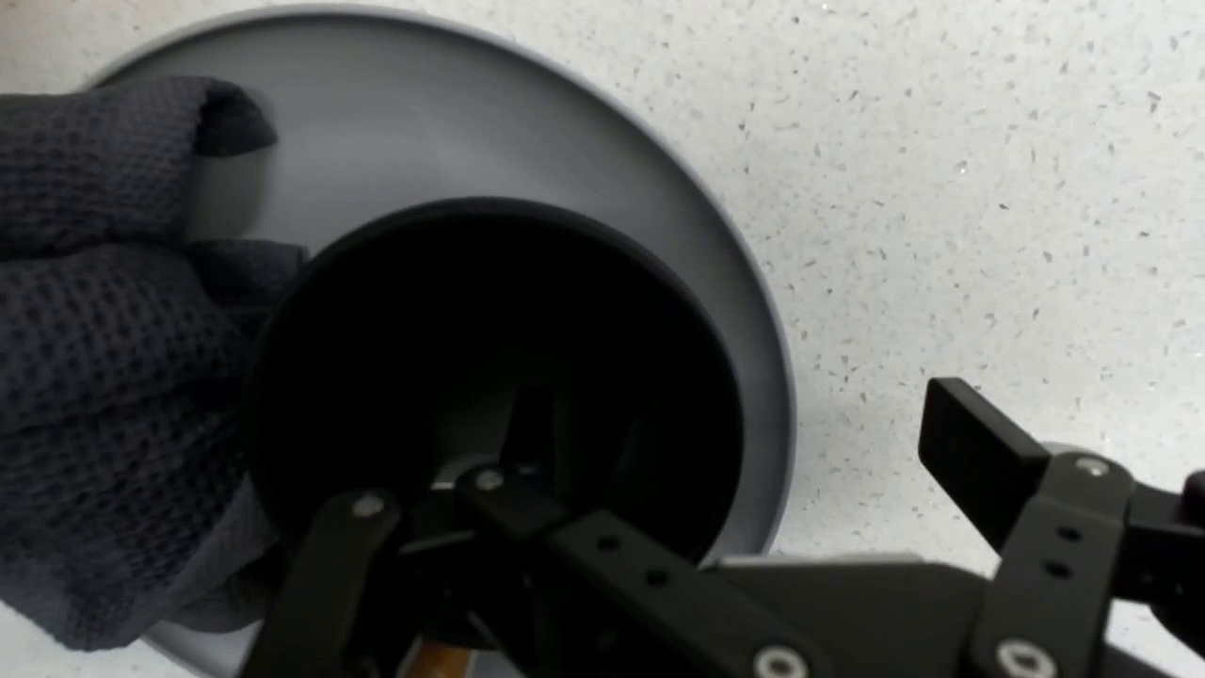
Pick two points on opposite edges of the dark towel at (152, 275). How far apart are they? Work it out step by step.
Actual size ≈ 14.3 cm
Edges: (152, 82), (152, 623)
Size in the image = 623 - 82 = 541 px
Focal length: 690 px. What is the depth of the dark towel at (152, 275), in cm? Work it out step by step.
Distance = focal length · actual size / size in the image = 690 · 14.3 / 541 = 18.2 cm
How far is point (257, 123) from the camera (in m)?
0.198
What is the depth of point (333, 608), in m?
0.084
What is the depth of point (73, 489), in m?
0.162
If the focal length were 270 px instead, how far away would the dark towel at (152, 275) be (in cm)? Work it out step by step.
Distance = focal length · actual size / size in the image = 270 · 14.3 / 541 = 7.1 cm
